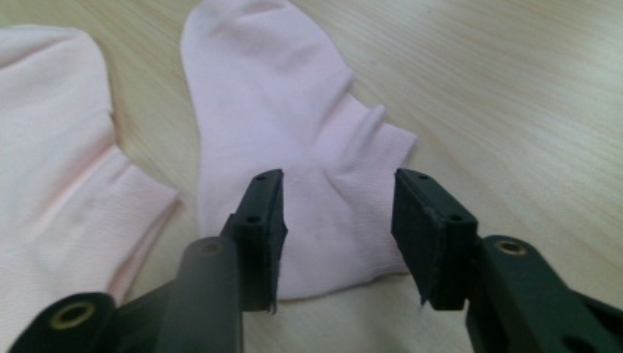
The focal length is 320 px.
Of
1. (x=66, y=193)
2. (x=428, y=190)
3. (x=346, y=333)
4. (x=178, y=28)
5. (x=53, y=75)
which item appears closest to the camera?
(x=428, y=190)

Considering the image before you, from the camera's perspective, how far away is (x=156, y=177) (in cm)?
13.1

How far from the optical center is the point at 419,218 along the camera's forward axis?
3.04 inches

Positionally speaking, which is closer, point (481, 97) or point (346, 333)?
point (346, 333)

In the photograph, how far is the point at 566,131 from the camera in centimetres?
15.5

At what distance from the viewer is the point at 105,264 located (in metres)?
0.111

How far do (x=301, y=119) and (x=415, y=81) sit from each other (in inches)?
2.64

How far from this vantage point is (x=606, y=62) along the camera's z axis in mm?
187

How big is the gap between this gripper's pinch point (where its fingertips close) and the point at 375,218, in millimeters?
23

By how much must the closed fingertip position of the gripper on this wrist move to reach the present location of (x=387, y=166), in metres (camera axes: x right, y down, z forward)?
(0.024, -0.011, 0.026)

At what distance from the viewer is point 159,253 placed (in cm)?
11.4

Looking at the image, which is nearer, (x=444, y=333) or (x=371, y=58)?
(x=444, y=333)

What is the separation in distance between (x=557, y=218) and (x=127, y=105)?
0.646 feet

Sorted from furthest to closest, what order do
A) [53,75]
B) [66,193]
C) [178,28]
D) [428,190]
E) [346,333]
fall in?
[178,28] → [53,75] → [66,193] → [346,333] → [428,190]

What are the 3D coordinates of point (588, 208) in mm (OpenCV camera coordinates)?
(116, 13, 132)

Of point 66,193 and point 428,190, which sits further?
point 66,193

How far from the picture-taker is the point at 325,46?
7.23 inches

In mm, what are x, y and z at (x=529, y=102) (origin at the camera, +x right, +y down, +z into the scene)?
(114, -39, 165)

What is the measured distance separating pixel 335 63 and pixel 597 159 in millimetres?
133

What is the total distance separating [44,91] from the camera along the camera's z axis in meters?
0.155

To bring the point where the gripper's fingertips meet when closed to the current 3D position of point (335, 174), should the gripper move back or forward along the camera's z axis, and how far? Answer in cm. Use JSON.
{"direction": "forward", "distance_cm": 2.3}

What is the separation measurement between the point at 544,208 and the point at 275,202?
0.117 m

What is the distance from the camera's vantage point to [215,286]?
2.23 inches

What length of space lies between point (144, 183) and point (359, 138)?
0.093 m

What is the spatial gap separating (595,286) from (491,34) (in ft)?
0.500

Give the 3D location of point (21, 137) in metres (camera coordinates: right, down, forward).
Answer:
(-0.128, -0.017, 0.140)

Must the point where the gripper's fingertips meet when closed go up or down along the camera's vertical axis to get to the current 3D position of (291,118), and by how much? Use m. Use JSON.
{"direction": "up", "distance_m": 0.034}
